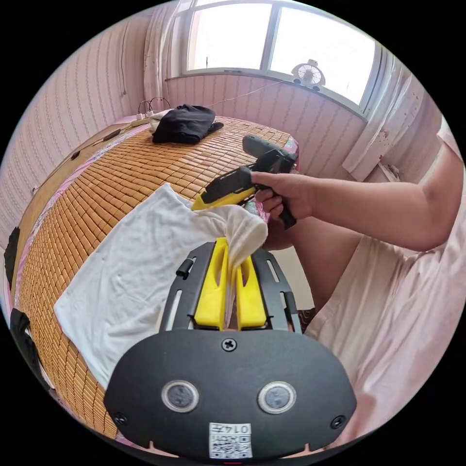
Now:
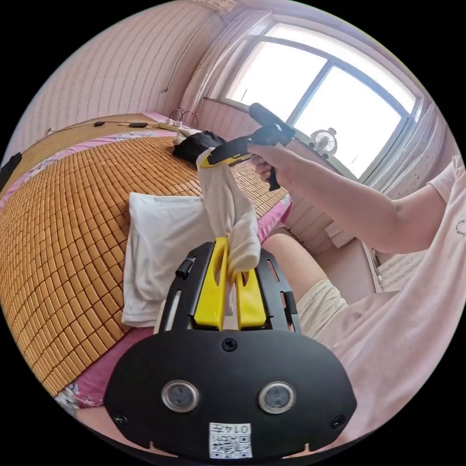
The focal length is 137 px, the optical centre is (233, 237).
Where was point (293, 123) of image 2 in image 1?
[268, 67]
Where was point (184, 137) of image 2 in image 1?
[158, 121]
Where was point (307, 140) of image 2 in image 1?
[290, 78]
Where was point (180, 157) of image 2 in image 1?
[162, 141]
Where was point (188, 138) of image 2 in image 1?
[162, 119]
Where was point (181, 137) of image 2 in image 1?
[155, 123]
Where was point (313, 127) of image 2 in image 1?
[290, 64]
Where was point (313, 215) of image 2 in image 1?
[325, 153]
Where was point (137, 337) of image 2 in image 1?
hidden
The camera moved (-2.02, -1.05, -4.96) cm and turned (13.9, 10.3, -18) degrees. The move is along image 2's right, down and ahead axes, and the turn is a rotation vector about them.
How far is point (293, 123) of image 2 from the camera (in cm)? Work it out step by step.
Match in image 1: (268, 67)
Lens distortion: too large to triangulate
Depth ~ 112.1 cm
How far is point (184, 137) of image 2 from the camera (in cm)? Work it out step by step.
Match in image 1: (158, 121)
Lens distortion: too large to triangulate
Depth ~ 58.5 cm
